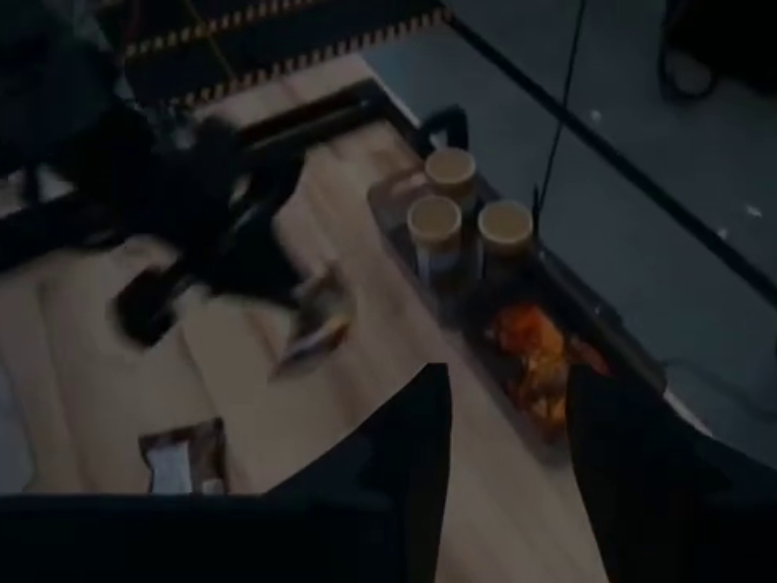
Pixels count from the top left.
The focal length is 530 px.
What's the distance from my viewpoint to the round tan lid at pixel <505, 219> (inches)? Number only.
22.4
How wide does the round tan lid at pixel <505, 219> measure (inches)? Number only.
2.2
Looking at this photo, what's the depth of the tan-lidded jar at pixel <449, 162> (inches)? Number only.
24.2
Let me check the distance from the tan-lidded jar at pixel <449, 162> to the round tan lid at pixel <505, 219>. I need it in inches. Number only.
4.2
